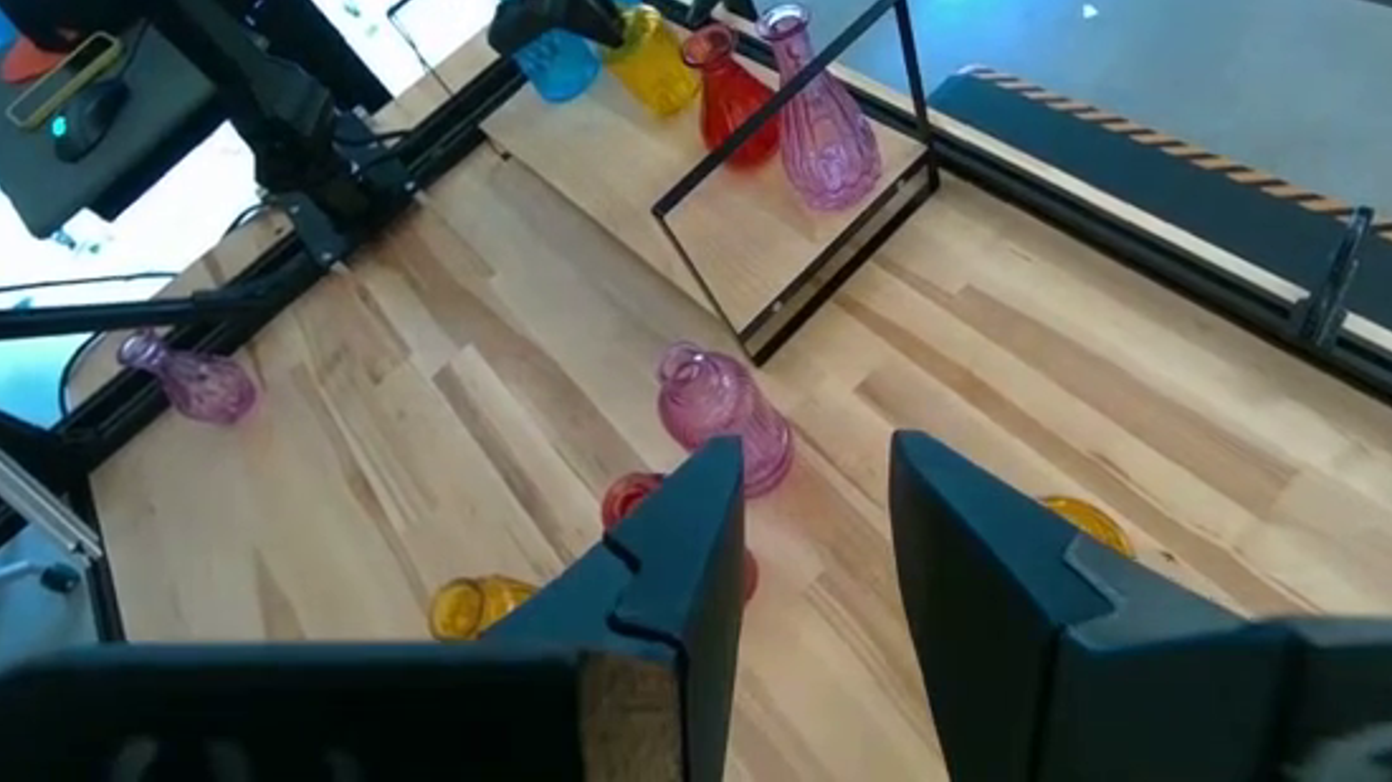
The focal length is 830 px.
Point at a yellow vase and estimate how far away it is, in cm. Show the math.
Location: (649, 69)
Endpoints: (626, 85), (677, 39)
Size in pixels = √((677 - 626)² + (85 - 39)²) = 69 px
Physical size ≈ 5.5 cm
Distance from the camera = focal length × physical size / size in pixels = 830 × 5.5 / 69 = 66.2 cm
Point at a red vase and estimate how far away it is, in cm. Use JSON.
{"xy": [732, 82], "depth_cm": 59.6}
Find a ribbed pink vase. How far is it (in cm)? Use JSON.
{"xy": [709, 401], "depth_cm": 47.5}
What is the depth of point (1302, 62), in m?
1.609
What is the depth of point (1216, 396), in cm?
48.3
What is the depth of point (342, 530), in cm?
64.2
